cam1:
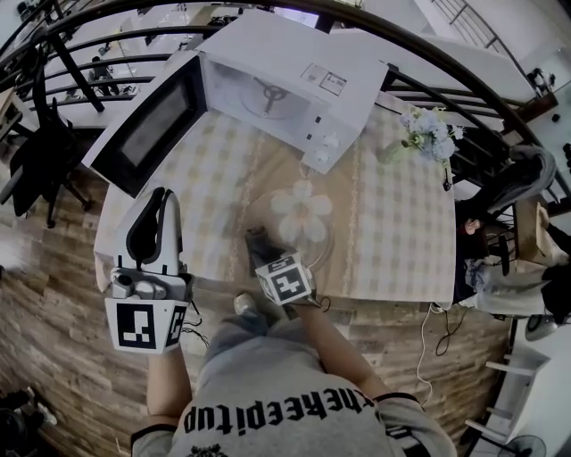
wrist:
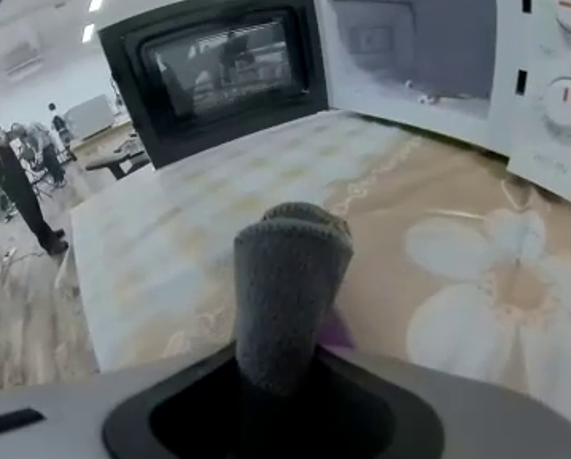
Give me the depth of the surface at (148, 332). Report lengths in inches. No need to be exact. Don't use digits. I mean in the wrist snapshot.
six inches
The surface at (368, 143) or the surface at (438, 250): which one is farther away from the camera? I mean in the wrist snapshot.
the surface at (368, 143)
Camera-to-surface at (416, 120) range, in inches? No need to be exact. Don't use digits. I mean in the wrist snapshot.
twelve inches
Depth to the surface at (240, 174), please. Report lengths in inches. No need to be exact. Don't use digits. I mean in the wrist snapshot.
twelve inches
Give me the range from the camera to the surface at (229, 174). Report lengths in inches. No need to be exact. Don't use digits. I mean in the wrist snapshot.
twelve inches
